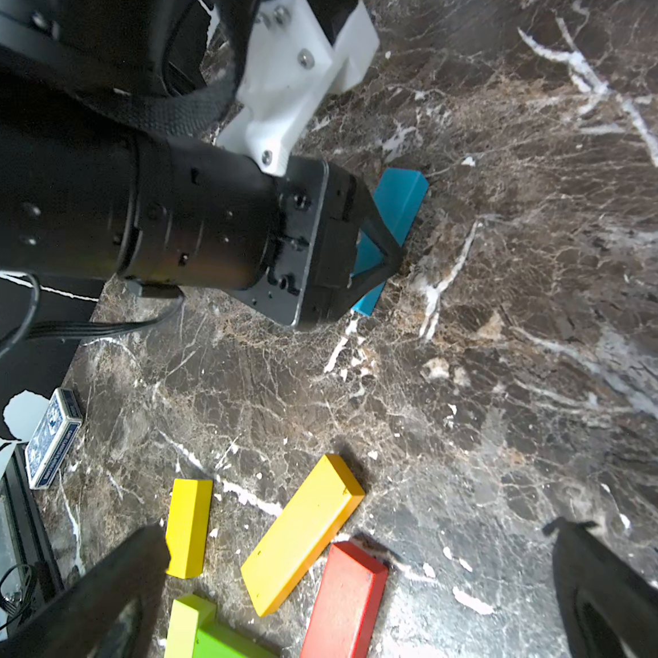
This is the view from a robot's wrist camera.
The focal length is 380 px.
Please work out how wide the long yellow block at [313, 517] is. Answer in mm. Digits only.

33

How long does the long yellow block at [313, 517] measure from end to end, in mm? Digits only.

94

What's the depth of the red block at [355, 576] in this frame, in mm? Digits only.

193

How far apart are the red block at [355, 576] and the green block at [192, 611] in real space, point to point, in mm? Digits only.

134

